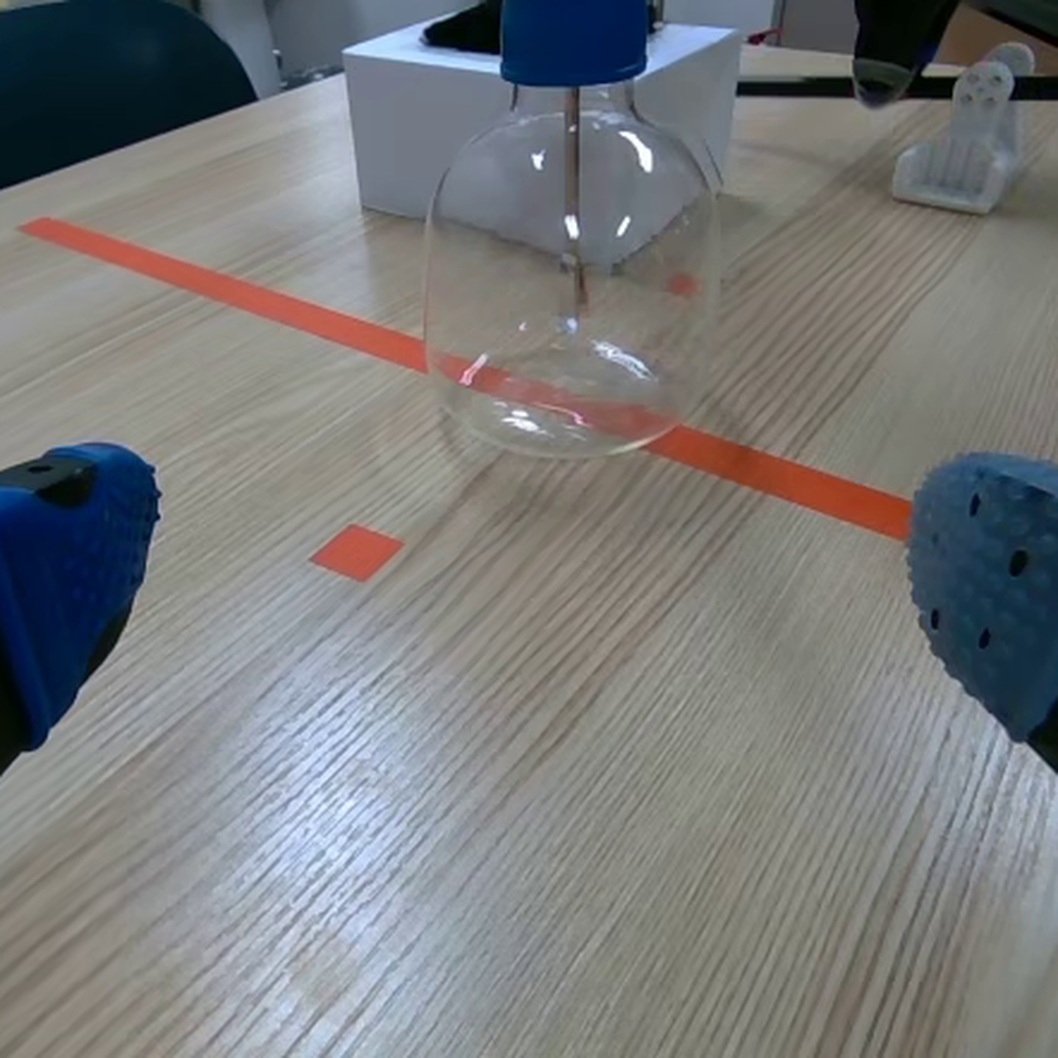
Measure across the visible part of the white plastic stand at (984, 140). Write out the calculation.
True size ≈ 4.2 cm
Edge pixels: (953, 116), (1021, 168)
Size in pixels = sqrt((1021 - 953)^2 + (168 - 116)^2) = 86 px
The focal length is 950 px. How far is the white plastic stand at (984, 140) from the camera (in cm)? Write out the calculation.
Distance = focal length * true size / size in pixels = 950 * 4.2 / 86 = 46.4 cm
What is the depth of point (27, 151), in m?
0.609
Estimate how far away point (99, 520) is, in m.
0.101
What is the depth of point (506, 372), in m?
0.282
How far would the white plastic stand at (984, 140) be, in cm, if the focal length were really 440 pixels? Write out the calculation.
Distance = focal length * true size / size in pixels = 440 * 4.2 / 86 = 21.5 cm
